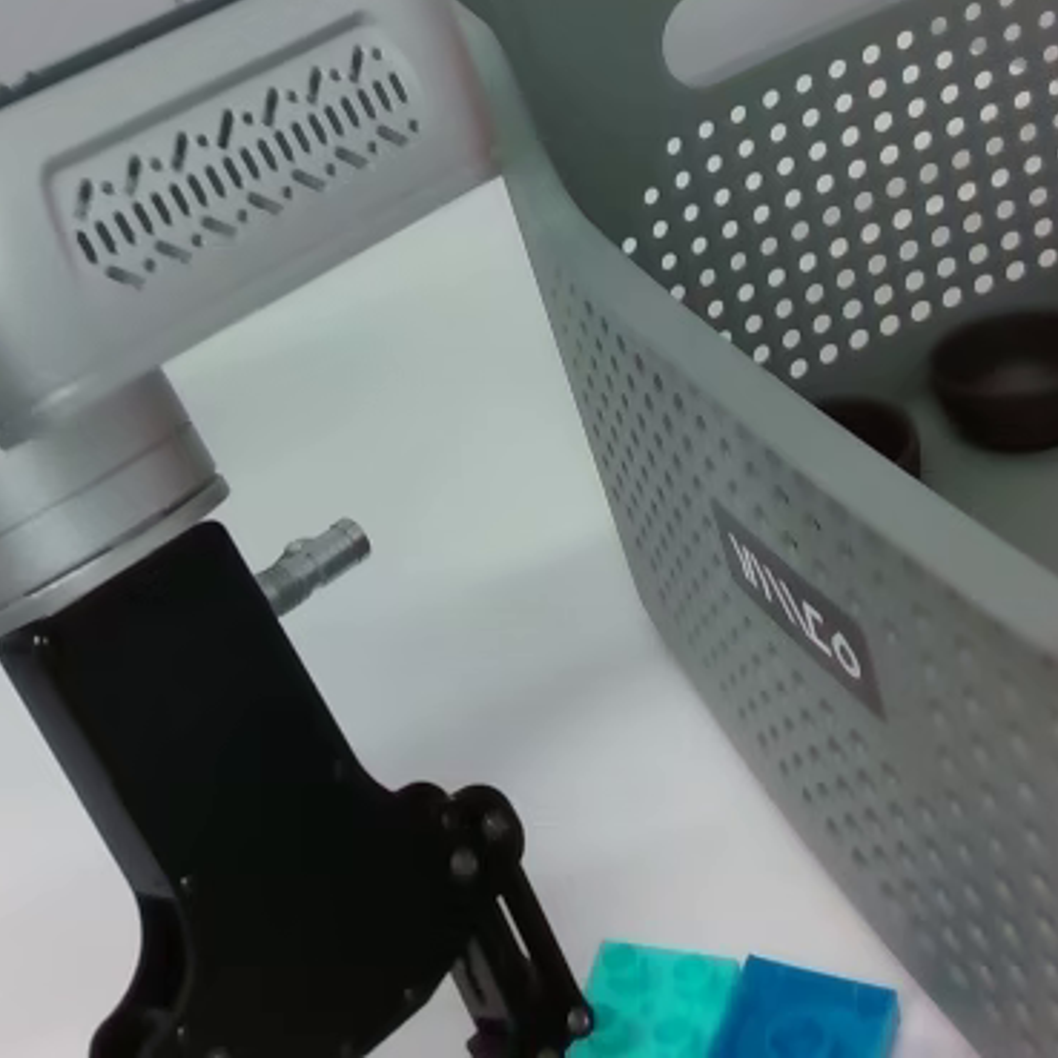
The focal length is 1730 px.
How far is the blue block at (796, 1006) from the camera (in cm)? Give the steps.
Actual size ≈ 3.3 cm
Edges: (729, 1006), (898, 1006)
Size in pixels = 898 − 729 = 169 px
Depth = focal length × actual size ÷ size in pixels = 1730 × 3.3 ÷ 169 = 33.8 cm
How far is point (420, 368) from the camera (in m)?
0.63
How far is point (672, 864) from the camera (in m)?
0.41
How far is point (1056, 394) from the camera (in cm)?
46.5
